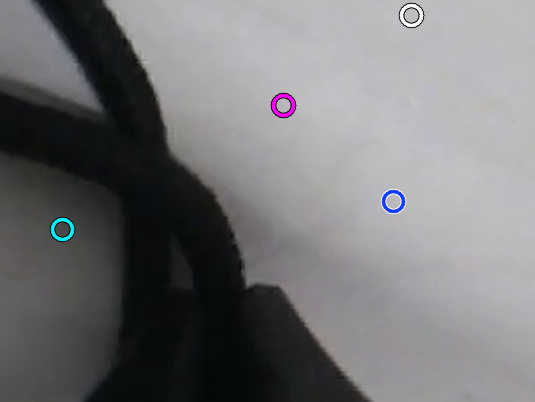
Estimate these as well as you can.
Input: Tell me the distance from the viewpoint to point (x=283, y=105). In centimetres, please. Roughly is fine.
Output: 12 centimetres
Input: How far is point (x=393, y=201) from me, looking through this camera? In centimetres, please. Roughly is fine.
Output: 13 centimetres
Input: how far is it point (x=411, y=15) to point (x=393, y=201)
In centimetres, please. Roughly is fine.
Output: 3 centimetres
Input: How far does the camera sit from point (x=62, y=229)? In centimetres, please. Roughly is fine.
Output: 12 centimetres
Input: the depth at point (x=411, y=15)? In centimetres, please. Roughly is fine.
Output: 12 centimetres
